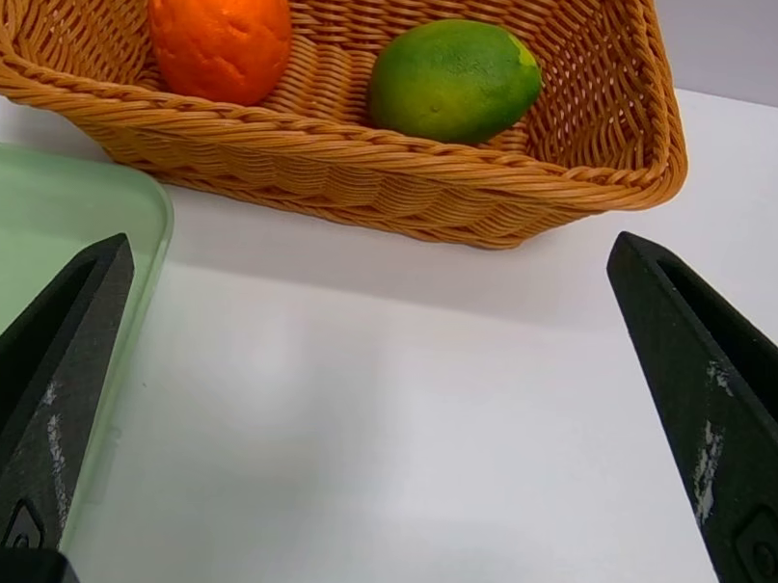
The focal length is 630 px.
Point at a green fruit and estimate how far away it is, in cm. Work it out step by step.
Location: (457, 72)
Edges: (374, 67), (537, 94)
Size in the image = √((537 - 374)² + (94 - 67)²) = 165 px
Physical size ≈ 8.1 cm
Distance = focal length · physical size / size in the image = 630 · 8.1 / 165 = 30.9 cm
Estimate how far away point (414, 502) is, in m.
0.261
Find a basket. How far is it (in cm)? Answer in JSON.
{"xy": [290, 154], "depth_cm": 24.8}
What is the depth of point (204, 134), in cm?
24.6
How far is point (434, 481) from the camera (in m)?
0.267
